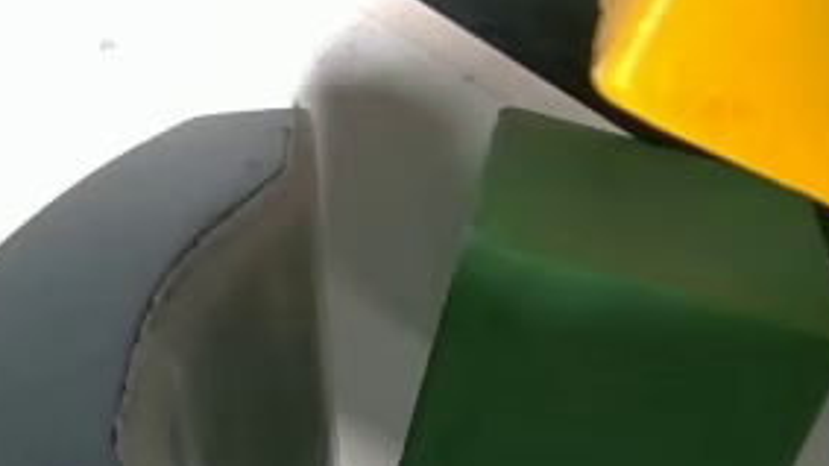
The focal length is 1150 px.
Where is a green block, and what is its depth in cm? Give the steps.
Position in the image: (640, 344)
Edge pixels: (442, 314), (811, 420)
Size in the image = √((811 - 442)² + (420 - 314)²) = 384 px
True size ≈ 3.7 cm
Depth = focal length × true size / size in the image = 1150 × 3.7 / 384 = 11.1 cm
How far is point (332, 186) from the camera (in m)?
0.162
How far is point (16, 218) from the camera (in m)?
0.179
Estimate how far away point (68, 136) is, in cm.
17.0
